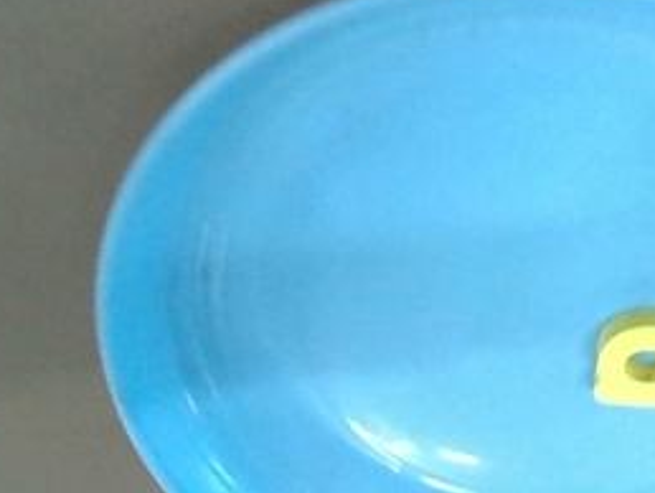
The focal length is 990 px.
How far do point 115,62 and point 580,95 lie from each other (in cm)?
10.1

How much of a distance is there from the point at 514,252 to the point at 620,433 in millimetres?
61

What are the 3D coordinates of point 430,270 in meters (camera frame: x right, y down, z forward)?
(0.025, 0.006, 0.233)

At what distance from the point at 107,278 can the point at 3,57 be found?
0.176ft

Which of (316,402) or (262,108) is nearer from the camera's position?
(262,108)

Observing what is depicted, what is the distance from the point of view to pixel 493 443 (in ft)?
0.845

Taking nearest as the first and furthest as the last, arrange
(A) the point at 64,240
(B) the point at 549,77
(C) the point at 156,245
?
(B) the point at 549,77 → (C) the point at 156,245 → (A) the point at 64,240

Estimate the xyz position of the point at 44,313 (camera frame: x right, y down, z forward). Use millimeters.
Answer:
(-71, 17, 267)

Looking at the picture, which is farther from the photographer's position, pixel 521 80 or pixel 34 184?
pixel 34 184

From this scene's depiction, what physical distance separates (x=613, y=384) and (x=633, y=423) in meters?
0.021

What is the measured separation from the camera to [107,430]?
0.935 feet

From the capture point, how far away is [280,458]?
266mm

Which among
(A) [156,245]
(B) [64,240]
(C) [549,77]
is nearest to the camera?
(C) [549,77]

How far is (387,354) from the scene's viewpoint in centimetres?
24.8

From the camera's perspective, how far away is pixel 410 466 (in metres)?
0.266

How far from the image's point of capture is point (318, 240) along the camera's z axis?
0.234 meters

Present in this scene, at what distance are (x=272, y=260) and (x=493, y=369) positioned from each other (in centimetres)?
6.1

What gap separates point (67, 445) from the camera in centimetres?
29.2

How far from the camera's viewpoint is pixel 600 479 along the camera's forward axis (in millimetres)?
257

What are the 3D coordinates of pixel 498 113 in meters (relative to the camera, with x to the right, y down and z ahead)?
(0.037, -0.028, 0.207)

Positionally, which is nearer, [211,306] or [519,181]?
[519,181]

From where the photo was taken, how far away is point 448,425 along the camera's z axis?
257 mm

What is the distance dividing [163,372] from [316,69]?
87 millimetres
